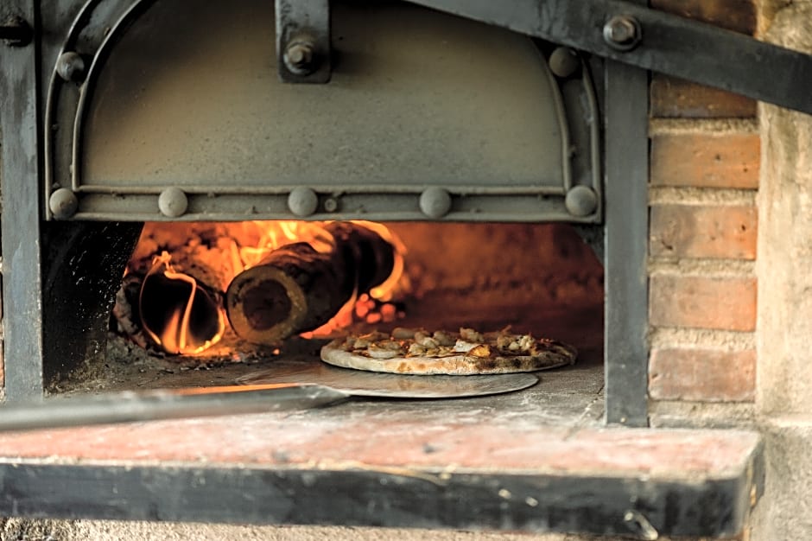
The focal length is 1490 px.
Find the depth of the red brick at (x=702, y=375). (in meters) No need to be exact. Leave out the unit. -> 1.5
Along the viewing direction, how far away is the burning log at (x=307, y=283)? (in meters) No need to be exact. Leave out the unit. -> 2.0
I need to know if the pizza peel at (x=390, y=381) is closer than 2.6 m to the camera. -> Yep
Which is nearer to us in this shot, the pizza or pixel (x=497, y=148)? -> pixel (x=497, y=148)
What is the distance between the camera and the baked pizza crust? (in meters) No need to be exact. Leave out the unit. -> 1.7
